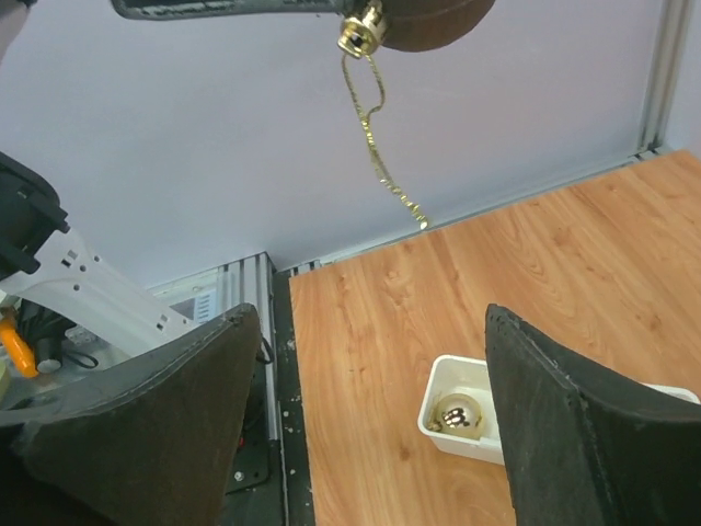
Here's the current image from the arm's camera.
the spot at (417, 399) camera distance: 23.2 inches
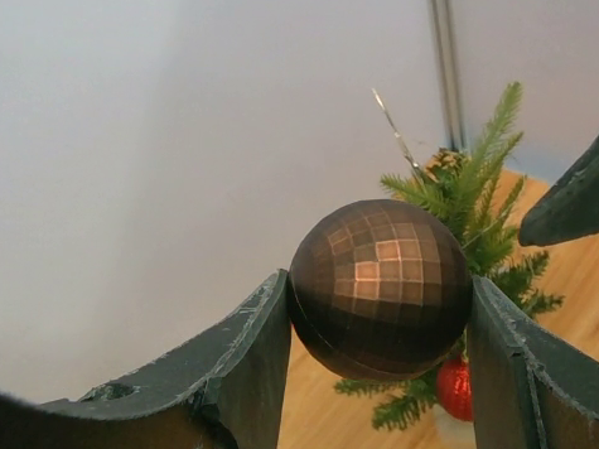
the spot at (578, 4) camera distance: 29.1 inches
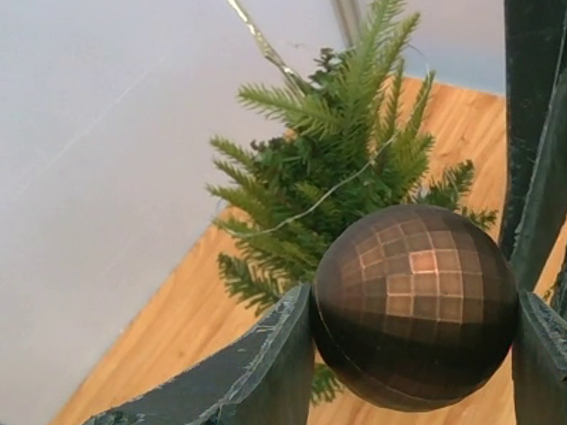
the spot at (187, 352) camera distance: 31.1 inches
